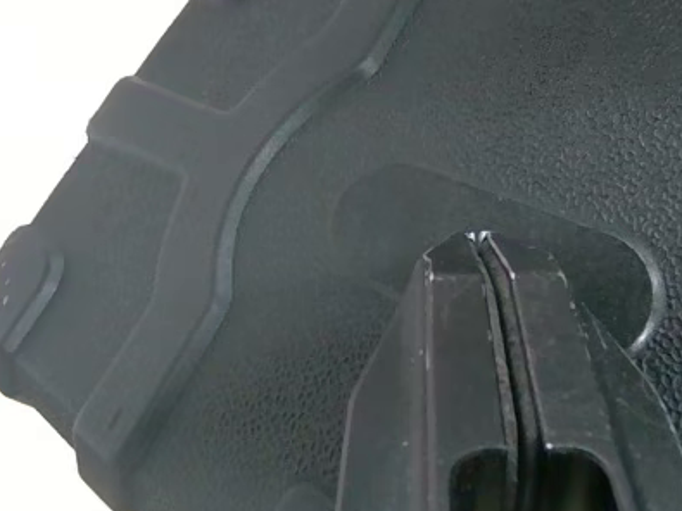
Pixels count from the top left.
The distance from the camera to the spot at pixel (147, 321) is 14.2 cm.
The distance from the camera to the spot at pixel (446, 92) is 12.5 cm.
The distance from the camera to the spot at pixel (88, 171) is 17.7 cm.
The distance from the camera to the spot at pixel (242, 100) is 15.2 cm.
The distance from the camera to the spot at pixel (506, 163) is 11.3 cm.
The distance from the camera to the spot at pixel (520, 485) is 6.1 cm.
